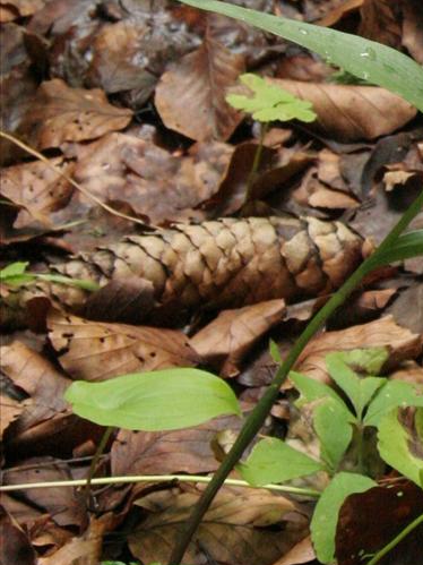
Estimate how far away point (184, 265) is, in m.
1.961
